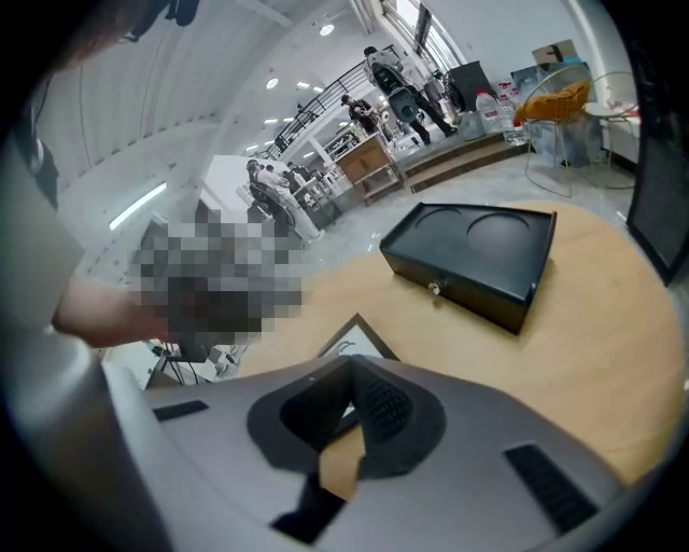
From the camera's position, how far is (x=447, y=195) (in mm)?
1239

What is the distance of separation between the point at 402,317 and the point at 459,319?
0.088 meters

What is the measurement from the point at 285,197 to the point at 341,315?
7.318ft

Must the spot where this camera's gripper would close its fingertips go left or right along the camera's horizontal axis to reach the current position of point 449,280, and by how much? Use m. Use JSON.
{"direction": "right", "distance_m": 0.132}

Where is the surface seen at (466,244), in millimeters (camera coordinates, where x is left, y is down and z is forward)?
(-154, -39, 187)

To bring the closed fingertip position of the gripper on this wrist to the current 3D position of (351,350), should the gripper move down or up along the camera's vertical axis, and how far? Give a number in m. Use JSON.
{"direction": "down", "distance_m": 0.077}

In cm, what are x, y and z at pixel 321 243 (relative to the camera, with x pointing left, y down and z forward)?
(43.0, -45.1, 232.6)

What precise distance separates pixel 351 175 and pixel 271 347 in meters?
2.127

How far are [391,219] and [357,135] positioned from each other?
4.487ft

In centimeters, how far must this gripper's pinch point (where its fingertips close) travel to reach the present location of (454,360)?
15.4

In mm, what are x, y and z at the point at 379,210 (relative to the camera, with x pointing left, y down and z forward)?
(-348, -762, 1866)

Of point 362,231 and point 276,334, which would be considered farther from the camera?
point 362,231

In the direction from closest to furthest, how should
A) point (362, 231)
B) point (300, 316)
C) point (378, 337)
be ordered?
point (378, 337)
point (300, 316)
point (362, 231)

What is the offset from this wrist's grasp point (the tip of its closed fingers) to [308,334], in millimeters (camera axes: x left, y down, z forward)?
(92, 90, 254)

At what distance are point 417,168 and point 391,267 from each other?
1997 mm

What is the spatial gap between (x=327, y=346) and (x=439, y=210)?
0.334 m

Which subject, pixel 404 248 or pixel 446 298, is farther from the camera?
pixel 404 248

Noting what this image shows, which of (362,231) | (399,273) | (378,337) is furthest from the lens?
(362,231)

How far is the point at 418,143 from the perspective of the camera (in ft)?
5.835

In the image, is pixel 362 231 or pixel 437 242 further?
pixel 362 231

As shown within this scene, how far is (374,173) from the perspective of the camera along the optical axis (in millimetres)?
1943

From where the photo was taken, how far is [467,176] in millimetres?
1239

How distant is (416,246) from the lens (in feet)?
0.802

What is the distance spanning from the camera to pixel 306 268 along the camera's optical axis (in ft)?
6.589

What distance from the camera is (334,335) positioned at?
30.7 centimetres

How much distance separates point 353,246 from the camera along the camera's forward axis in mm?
1643

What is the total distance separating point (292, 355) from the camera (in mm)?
343
